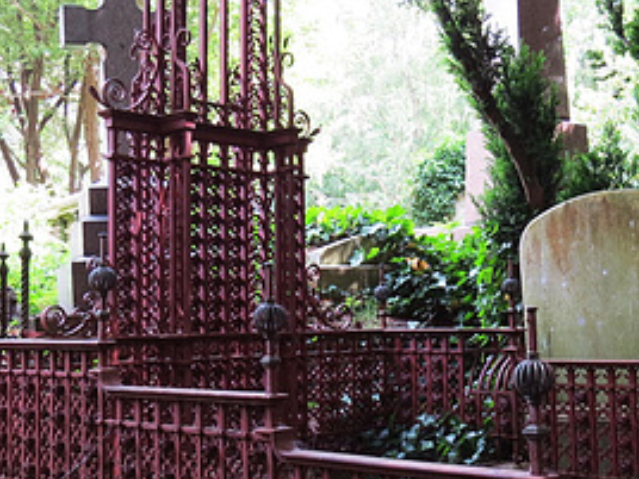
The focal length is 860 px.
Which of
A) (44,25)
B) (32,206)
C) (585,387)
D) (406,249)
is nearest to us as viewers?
(585,387)

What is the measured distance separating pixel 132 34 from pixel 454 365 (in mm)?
4327

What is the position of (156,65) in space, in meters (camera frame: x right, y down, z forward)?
(-1.14, -1.23, 6.21)

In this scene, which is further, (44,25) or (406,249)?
(44,25)

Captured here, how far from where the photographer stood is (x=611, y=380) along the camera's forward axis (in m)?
5.68

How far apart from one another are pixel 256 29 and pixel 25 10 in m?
13.5

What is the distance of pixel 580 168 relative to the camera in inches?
326

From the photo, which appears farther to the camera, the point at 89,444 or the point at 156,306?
the point at 156,306

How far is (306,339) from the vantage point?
677cm

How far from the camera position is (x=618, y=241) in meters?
6.64

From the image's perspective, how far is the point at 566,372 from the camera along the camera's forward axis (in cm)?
628

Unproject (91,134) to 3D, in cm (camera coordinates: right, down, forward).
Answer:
(-538, -249, 2096)

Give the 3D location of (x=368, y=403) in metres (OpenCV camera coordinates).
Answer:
(0.42, 1.37, 7.13)

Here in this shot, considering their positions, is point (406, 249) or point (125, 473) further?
point (406, 249)

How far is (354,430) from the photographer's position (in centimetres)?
701

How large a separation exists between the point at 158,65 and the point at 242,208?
1.19 metres

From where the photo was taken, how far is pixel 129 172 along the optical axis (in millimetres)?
6002

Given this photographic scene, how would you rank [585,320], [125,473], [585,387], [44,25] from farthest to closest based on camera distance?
[44,25]
[585,320]
[585,387]
[125,473]

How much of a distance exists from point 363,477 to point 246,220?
3.92 meters

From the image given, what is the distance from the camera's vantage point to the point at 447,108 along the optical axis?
101ft

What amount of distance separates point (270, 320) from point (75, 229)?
18.3 ft

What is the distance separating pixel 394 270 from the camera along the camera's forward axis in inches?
394

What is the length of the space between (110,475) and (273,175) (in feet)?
9.70
